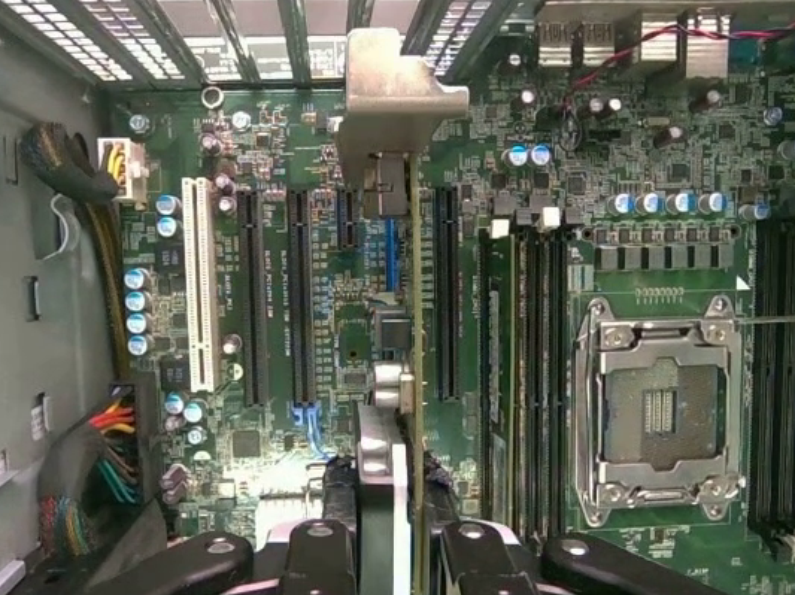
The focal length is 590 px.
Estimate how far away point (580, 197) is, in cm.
25.2
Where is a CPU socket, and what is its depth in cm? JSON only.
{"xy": [658, 395], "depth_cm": 25.8}
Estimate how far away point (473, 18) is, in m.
0.18
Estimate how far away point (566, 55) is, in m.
0.23
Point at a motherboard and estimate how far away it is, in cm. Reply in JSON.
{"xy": [628, 239], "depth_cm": 25.2}
